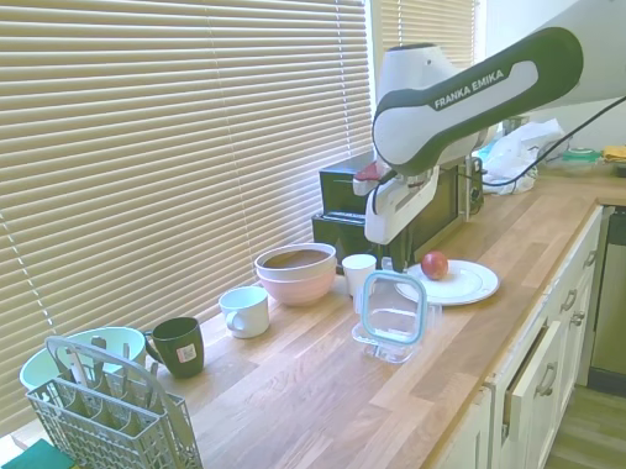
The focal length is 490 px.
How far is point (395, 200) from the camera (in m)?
0.69
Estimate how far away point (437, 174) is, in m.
0.81
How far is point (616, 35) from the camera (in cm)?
41.3
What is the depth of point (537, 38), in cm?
43.4
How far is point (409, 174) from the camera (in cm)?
58.1
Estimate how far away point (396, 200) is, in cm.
69.9
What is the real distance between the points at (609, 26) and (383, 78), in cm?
30.6
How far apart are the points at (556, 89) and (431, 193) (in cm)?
38.9
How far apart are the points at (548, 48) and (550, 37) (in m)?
0.009
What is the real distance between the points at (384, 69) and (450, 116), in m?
0.18
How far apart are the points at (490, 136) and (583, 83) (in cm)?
19.0
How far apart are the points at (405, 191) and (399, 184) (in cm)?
1.7
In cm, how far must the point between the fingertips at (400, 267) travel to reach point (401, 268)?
1.0
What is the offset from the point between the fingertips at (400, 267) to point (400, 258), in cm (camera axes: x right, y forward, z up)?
-0.1, -2.5, 1.3
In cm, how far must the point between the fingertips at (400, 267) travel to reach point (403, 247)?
5.4
